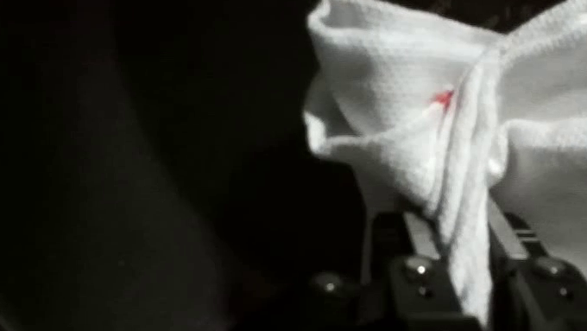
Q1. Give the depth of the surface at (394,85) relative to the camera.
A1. I'd say 0.149 m.

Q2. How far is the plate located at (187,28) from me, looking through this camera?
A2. Looks like 0.189 m.

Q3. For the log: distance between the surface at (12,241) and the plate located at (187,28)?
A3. Roughly 0.080 m.

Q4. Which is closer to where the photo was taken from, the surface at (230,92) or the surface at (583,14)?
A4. The surface at (583,14) sits closer.

